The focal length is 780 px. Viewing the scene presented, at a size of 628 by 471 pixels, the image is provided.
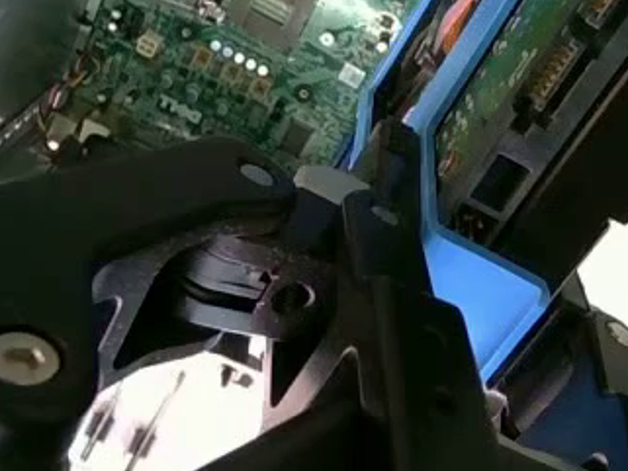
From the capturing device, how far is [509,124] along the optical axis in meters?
0.129

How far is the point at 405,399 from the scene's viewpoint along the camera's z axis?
3.12 inches

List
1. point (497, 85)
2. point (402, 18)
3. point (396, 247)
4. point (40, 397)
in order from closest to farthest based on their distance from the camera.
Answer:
point (40, 397) → point (396, 247) → point (497, 85) → point (402, 18)

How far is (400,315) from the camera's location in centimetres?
9.1

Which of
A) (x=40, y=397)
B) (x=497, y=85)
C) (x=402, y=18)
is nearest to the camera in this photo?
(x=40, y=397)

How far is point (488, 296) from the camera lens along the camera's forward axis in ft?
0.425

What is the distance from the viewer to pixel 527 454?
0.300 feet

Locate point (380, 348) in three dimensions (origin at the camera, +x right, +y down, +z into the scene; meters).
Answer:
(0.008, 0.013, 0.086)

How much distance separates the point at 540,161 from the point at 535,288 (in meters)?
0.022

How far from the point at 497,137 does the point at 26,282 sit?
82 millimetres

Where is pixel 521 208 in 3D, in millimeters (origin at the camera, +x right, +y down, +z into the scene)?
(37, -5, 134)

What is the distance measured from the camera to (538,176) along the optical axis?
131mm

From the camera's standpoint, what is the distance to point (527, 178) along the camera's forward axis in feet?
0.432

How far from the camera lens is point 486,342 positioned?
0.135m

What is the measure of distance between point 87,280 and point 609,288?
1.659 ft

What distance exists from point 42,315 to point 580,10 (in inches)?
3.69

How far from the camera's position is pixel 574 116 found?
0.125 metres

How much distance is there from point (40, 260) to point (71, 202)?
1.2 cm

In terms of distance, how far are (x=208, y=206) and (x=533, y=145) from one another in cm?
5.9

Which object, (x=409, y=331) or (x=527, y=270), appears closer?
(x=409, y=331)

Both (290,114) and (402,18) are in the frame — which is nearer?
(402,18)

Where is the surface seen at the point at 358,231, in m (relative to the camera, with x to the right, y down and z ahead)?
(0.007, -0.001, 0.115)

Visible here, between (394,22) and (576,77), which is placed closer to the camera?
(576,77)
